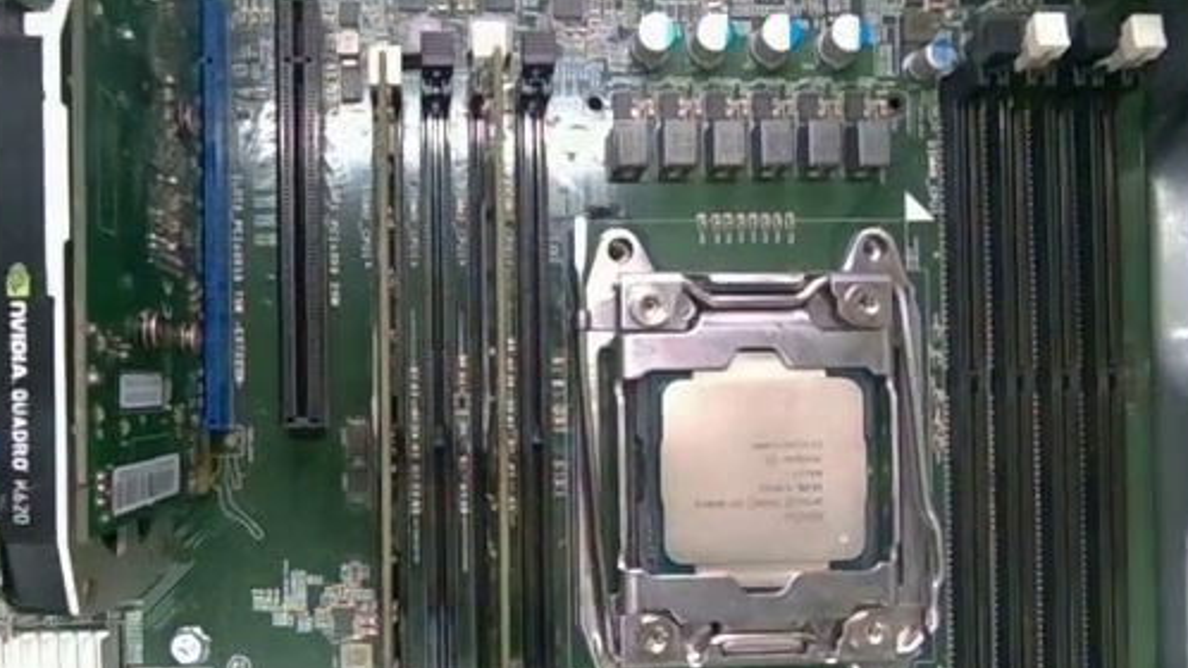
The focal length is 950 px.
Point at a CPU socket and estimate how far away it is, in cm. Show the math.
Pixel: (764, 475)
Opposite edges: (576, 465), (926, 465)
Apparent size = 926 − 576 = 350 px
Actual size ≈ 7.6 cm
Distance = focal length × actual size ÷ apparent size = 950 × 7.6 ÷ 350 = 20.6 cm
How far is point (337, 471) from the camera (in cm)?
20.1
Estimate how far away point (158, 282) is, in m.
0.161
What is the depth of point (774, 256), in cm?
20.4
